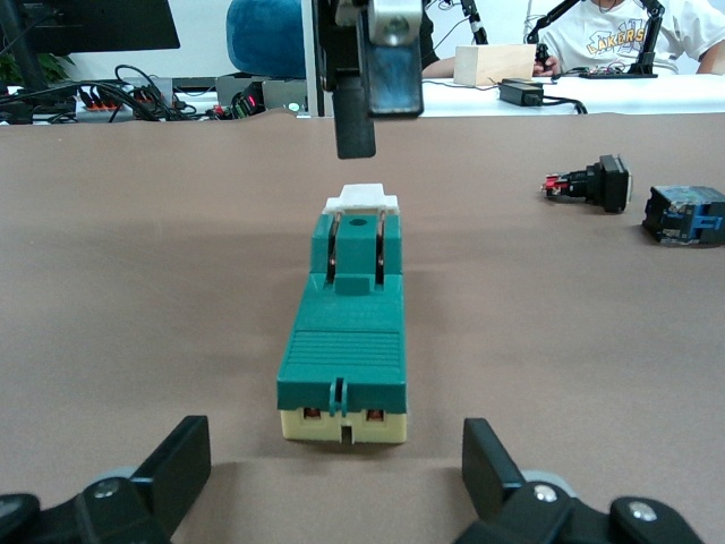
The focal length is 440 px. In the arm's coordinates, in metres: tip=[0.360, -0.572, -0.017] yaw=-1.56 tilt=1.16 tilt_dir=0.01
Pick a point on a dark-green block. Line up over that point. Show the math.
Dark-green block: at (346, 329)
Going straight down, the gripper lands at: (338, 442)
Error right in the picture ≈ 0.003 m
Error up in the picture ≈ 0.022 m
Picture right, in the arm's axes = (cos(yaw), sin(yaw)) = (cos(-1.56), sin(-1.56)) = (0.011, -1.000)
Picture up, in the arm's axes = (-sin(yaw), cos(yaw)) = (1.000, 0.011)
Move = error right × picture right + error up × picture up = 0.003 × (0.011, -1.000) + 0.022 × (1.000, 0.011) = (0.022, -0.003) m
Goal = tip + move = (0.360, -0.572) + (0.022, -0.003) = (0.382, -0.575) m
Distance to move = √(0.022² + (-0.003)²) = 0.022 m
Lined up before moving (within 0.02 m)? 0.022 ≥ 0.02, so no
